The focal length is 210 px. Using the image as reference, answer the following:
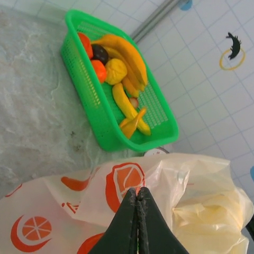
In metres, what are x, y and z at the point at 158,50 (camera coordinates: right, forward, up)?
(0.123, 0.802, 0.297)

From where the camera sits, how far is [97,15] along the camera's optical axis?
660 millimetres

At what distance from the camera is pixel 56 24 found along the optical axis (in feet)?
1.932

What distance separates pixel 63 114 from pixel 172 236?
0.425 metres

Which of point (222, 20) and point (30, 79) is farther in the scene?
point (222, 20)

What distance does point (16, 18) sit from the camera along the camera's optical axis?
0.489 meters

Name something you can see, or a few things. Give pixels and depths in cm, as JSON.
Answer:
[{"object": "green basket", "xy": [90, 106], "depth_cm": 46.5}]

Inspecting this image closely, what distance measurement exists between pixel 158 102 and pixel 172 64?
24.2cm

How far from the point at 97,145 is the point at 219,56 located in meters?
0.505

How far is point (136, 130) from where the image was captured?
601mm

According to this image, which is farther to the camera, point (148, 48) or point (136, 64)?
point (148, 48)

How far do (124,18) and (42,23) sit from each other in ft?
0.985

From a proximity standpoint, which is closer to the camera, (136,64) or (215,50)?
(136,64)

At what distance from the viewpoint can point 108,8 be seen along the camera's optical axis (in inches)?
25.74

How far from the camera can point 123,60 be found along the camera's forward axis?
60.0 centimetres

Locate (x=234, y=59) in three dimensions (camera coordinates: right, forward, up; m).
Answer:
(0.345, 0.650, 0.219)

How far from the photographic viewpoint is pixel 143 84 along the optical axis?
1.882 feet

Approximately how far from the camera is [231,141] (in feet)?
2.246
